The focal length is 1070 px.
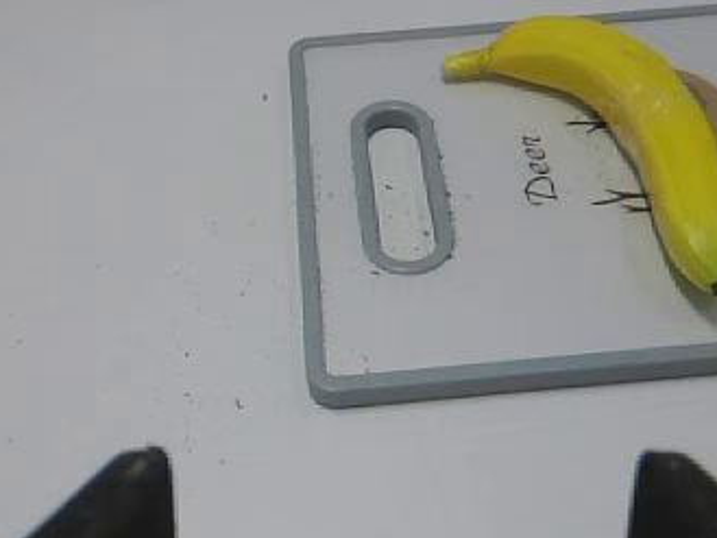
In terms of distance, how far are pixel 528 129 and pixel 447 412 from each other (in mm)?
160

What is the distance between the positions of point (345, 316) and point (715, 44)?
24.7 cm

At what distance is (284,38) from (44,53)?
12.8 cm

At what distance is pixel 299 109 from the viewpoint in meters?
0.524

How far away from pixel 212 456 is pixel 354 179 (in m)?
0.150

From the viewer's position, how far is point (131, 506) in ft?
0.338

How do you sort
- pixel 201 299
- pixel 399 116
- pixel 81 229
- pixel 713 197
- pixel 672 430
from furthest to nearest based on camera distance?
pixel 399 116 → pixel 81 229 → pixel 201 299 → pixel 713 197 → pixel 672 430

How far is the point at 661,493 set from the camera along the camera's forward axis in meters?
0.107

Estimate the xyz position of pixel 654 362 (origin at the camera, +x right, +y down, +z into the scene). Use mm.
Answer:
(113, 36, 410)

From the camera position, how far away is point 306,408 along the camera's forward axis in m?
0.412

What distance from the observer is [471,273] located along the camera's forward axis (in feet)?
1.466

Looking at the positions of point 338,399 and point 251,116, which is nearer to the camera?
point 338,399

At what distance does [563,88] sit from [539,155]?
3.8 centimetres

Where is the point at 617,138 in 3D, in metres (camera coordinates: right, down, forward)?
(0.120, -0.060, 0.491)

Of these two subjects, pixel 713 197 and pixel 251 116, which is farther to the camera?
pixel 251 116

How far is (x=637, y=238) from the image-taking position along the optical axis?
453 mm

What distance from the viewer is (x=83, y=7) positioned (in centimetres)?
59.8

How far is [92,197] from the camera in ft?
1.631

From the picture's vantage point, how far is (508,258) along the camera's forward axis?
0.451 m

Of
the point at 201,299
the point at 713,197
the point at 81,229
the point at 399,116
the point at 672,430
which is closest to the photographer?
the point at 672,430

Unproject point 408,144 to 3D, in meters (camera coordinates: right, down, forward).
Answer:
(0.024, -0.059, 0.503)

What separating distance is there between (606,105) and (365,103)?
118 mm

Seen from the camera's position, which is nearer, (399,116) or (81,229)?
(81,229)
